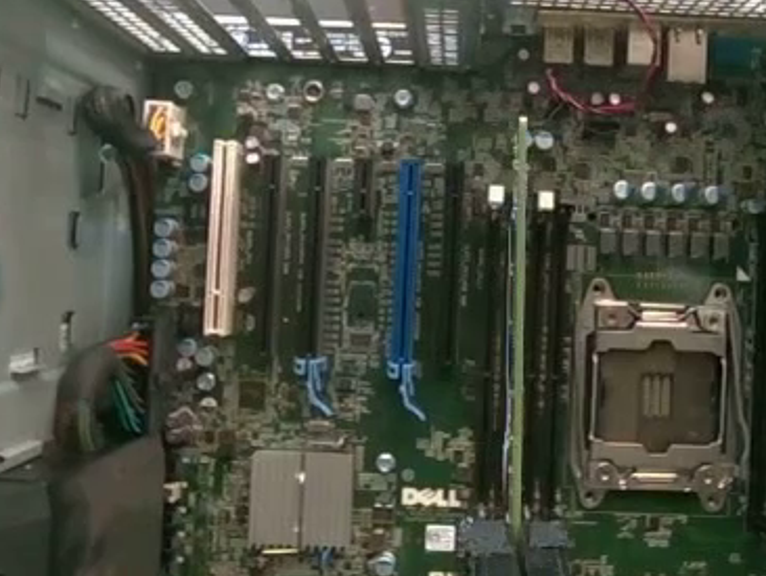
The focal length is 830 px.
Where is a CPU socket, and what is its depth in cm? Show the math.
Location: (654, 365)
Edge pixels: (654, 491), (660, 305)
Apparent size = √((660 - 654)² + (491 - 305)²) = 186 px
Physical size ≈ 8.3 cm
Depth = focal length · physical size / apparent size = 830 · 8.3 / 186 = 37.0 cm
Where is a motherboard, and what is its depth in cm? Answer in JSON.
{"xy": [463, 298], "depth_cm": 37.4}
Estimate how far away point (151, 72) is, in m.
0.373
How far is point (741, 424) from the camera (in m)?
0.368
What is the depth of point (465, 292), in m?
0.374
